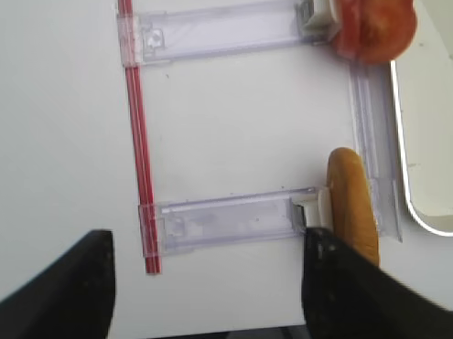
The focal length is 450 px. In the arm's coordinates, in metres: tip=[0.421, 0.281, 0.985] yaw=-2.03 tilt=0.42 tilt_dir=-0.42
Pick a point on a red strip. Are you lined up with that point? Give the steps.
Red strip: pixel (151, 250)
Going straight down, the gripper lands at: (209, 207)
Error right in the image: about -0.044 m
Error up in the image: about -0.033 m
Image right, in the arm's axes = (cos(yaw), sin(yaw)) = (cos(-2.03), sin(-2.03)) = (-0.443, -0.896)
Image up, in the arm's axes = (-sin(yaw), cos(yaw)) = (0.896, -0.443)
Move = error right * image right + error up * image up = -0.044 * (-0.443, -0.896) + (-0.033) * (0.896, -0.443) = (-0.010, 0.054) m
Goal = tip + move = (0.421, 0.281) + (-0.010, 0.054) = (0.411, 0.335) m
Length of the move = sqrt((-0.010)^2 + 0.054^2) = 0.055 m
Lined up (within 0.02 m)? 0.055 >= 0.02, so no
